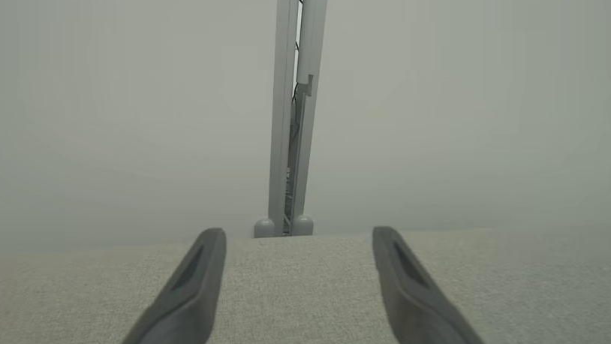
How far away does the point at (305, 194) sit from the point where this was shot?
Options: 305.9 centimeters | 148.2 centimeters | 631.3 centimeters | 71.8 centimeters
=> 71.8 centimeters
I want the one farther from the camera, the point at (572, 59) or the point at (200, 67).
Options: the point at (200, 67) | the point at (572, 59)
=> the point at (572, 59)
For the point at (450, 334) and the point at (587, 116), whose distance to the camera is larger?
Options: the point at (587, 116) | the point at (450, 334)
=> the point at (587, 116)
Is the point at (506, 165) farther from the camera than the point at (565, 14), or is it the other way around?
Options: the point at (565, 14) | the point at (506, 165)
=> the point at (506, 165)
Q: distance between the point at (450, 334) and the point at (506, 165)?
Options: 45.5 centimeters | 80.1 centimeters | 25.9 centimeters
=> 80.1 centimeters
